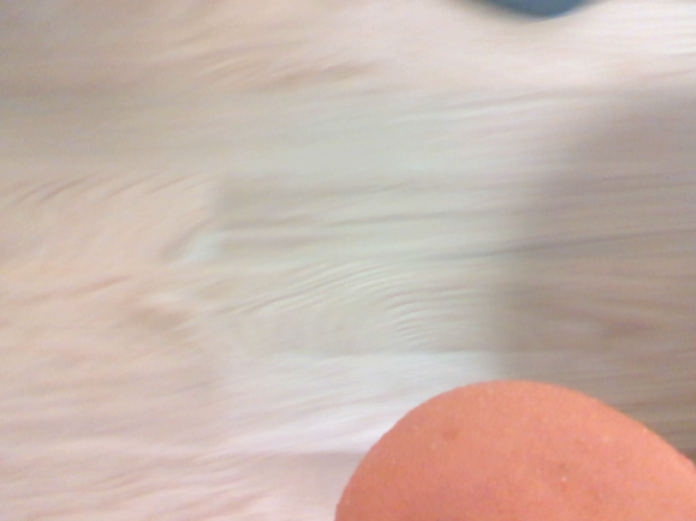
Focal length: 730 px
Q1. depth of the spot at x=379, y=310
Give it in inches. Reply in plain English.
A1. The distance between the lens and the spot at x=379, y=310 is 15.0 in.

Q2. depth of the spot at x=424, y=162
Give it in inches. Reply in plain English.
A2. The distance between the lens and the spot at x=424, y=162 is 15.6 in.

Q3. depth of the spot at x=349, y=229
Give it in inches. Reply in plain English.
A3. The distance between the lens and the spot at x=349, y=229 is 15.4 in.

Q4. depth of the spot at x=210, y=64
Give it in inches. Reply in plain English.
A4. The distance between the lens and the spot at x=210, y=64 is 16.2 in.

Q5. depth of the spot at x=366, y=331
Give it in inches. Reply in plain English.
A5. The distance between the lens and the spot at x=366, y=331 is 15.0 in.

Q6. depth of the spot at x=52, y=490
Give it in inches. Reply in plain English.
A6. The distance between the lens and the spot at x=52, y=490 is 14.7 in.

